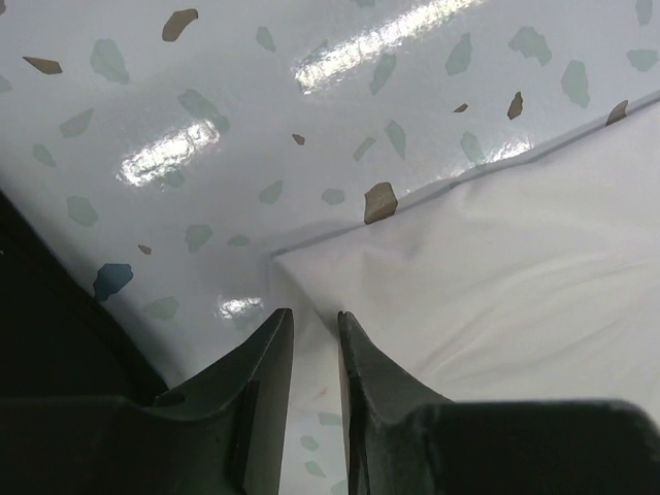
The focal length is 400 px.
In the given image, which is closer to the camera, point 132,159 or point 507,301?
point 132,159

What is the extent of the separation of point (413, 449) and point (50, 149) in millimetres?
154

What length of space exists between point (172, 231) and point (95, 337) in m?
0.046

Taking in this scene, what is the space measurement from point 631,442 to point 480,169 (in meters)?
0.147

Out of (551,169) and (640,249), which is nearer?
(551,169)

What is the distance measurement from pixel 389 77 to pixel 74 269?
0.139 m

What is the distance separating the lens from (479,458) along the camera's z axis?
31 millimetres

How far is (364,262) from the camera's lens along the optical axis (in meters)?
0.171

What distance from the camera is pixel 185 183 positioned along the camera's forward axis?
149 millimetres

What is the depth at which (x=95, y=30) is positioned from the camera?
0.422 feet

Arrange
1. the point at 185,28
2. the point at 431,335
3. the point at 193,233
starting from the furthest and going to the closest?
1. the point at 431,335
2. the point at 193,233
3. the point at 185,28

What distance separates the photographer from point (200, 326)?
0.553 feet

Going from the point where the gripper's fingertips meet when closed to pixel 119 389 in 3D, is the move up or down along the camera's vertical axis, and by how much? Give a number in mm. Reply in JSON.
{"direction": "down", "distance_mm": 26}

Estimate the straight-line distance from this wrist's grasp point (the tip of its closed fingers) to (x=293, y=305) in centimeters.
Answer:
2.6

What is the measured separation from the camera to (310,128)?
0.491 ft

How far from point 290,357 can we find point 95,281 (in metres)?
0.081

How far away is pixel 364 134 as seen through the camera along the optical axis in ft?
0.504

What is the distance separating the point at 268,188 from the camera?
15.4 centimetres

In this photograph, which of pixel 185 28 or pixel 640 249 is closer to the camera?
pixel 185 28

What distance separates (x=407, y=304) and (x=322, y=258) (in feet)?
0.150

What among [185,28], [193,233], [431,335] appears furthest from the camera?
[431,335]

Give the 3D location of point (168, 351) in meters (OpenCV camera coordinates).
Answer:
(-0.071, 0.043, 0.170)

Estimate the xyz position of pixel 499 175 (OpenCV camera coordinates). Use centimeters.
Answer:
(6.8, -3.1, 16.8)

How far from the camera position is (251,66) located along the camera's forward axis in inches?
5.50

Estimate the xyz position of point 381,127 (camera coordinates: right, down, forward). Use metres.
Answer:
(0.017, -0.047, 0.154)

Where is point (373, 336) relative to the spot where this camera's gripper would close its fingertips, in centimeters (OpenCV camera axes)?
(2.5, 1.4, 3.3)

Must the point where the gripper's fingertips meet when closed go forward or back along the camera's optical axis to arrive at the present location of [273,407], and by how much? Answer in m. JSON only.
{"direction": "back", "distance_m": 0.034}
